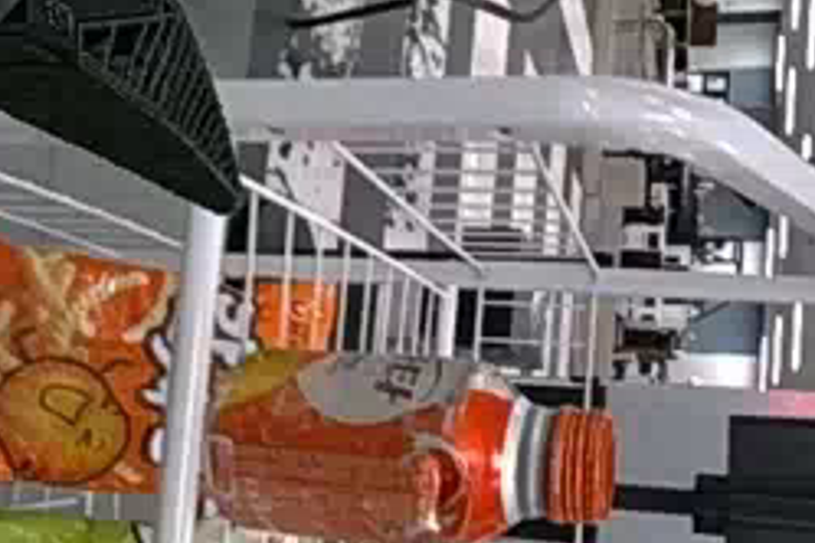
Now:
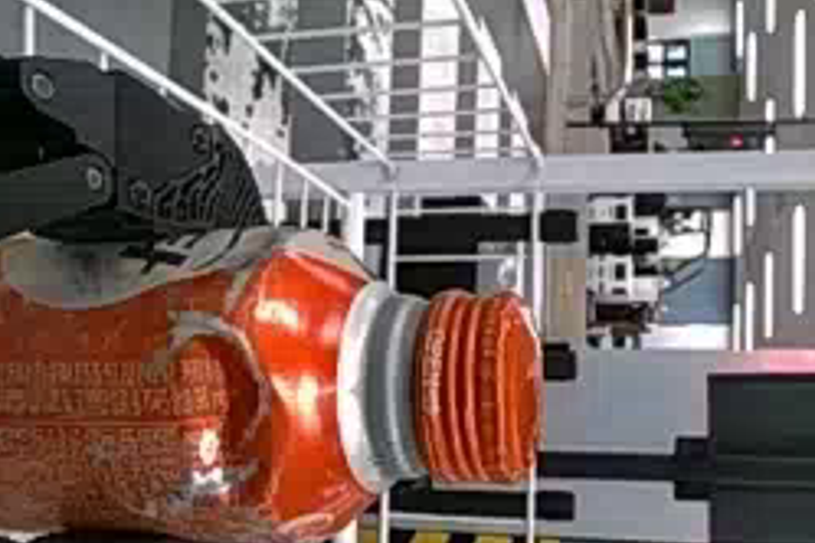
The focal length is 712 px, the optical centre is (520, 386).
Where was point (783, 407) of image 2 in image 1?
[800, 451]
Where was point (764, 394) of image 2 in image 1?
[783, 437]
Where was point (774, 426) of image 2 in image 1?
[790, 469]
